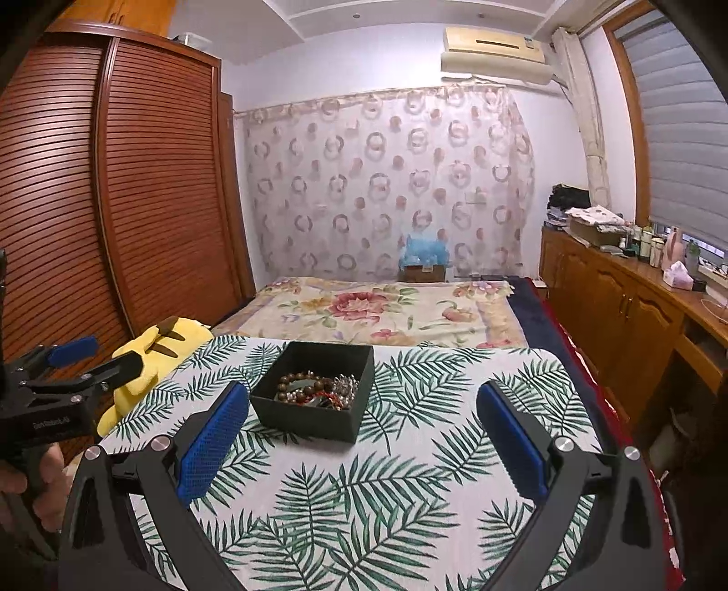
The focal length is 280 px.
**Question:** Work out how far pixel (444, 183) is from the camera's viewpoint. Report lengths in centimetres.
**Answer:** ~192.5 centimetres.

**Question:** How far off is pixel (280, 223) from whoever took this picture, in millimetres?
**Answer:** ~2251 millimetres.

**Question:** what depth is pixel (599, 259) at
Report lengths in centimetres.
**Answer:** ~113.6 centimetres.

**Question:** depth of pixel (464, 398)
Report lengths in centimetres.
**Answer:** ~34.6 centimetres.

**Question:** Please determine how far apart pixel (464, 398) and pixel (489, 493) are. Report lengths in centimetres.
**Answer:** ~14.8 centimetres.

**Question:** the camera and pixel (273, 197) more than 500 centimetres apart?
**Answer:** Nope.

